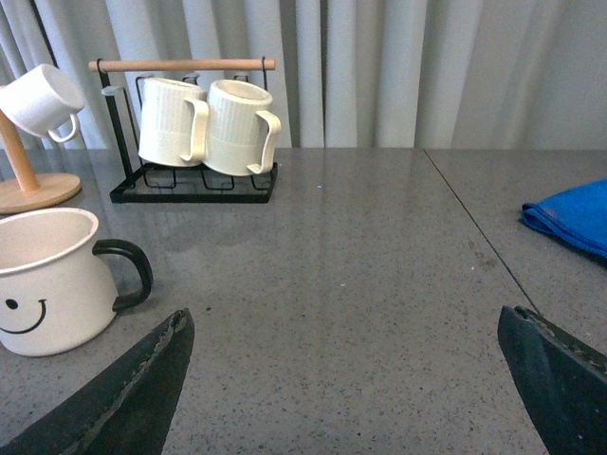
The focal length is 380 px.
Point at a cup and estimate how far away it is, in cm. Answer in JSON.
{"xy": [52, 279], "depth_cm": 26.2}
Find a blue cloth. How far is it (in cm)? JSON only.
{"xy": [574, 218], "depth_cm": 42.9}
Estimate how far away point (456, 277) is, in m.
0.374
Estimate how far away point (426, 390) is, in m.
0.262
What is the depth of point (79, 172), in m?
0.649
